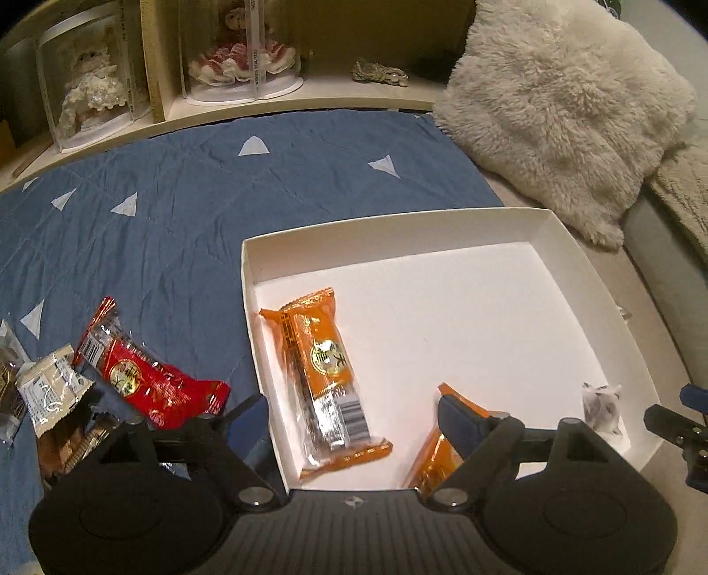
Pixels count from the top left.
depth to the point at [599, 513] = 4 cm
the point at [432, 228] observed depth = 28 cm
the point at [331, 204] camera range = 31 cm
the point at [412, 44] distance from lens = 53 cm
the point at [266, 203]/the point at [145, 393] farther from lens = the point at [266, 203]
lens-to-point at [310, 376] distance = 20 cm
